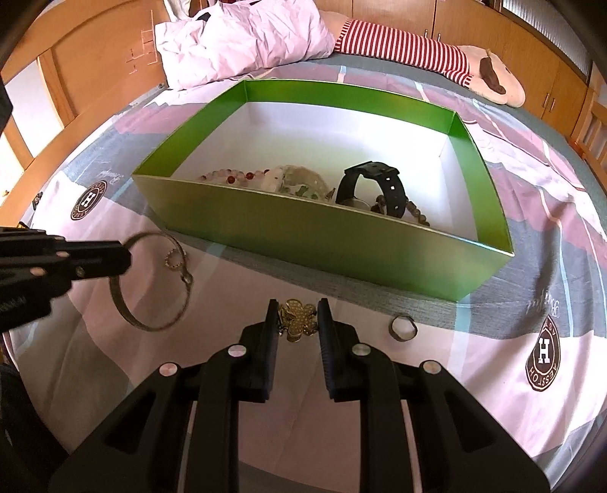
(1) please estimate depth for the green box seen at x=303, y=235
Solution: 142 millimeters
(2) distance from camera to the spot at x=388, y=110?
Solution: 228 millimeters
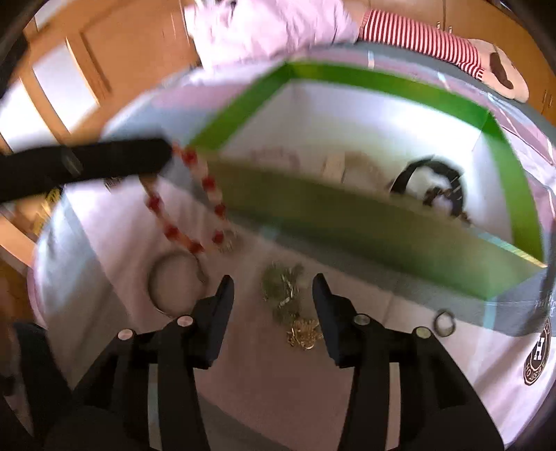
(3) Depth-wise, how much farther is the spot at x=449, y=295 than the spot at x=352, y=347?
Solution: 51 millimeters
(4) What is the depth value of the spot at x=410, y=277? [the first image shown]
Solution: 144 millimeters
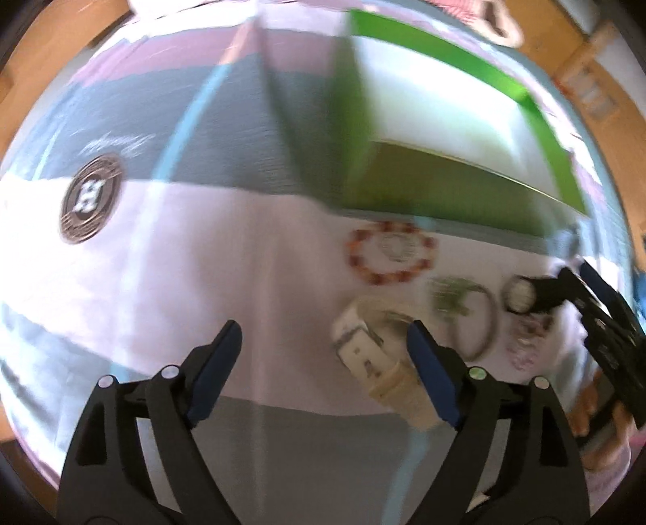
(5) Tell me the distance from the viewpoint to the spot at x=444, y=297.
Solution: 173 millimeters
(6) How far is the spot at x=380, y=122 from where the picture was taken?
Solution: 203 millimeters
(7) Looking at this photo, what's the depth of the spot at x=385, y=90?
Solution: 221 millimeters
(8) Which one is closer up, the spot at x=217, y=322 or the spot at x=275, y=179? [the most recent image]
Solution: the spot at x=217, y=322
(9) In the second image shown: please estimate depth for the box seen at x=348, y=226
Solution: 124 millimeters
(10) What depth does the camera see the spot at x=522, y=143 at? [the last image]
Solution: 248 millimeters
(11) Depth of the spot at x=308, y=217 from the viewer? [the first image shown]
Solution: 126 millimeters
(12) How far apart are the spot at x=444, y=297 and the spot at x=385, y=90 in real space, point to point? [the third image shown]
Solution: 220 millimeters
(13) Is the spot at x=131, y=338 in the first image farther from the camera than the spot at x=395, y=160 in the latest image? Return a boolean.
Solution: true
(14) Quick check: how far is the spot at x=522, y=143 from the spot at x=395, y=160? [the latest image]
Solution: 311 millimeters
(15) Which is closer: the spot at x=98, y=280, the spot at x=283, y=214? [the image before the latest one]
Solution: the spot at x=283, y=214
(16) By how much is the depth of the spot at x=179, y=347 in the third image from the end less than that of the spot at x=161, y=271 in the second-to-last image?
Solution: 27 millimeters
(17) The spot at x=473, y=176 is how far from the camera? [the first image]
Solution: 157 millimeters
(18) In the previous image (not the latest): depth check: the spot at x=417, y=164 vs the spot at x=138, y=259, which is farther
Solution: the spot at x=138, y=259
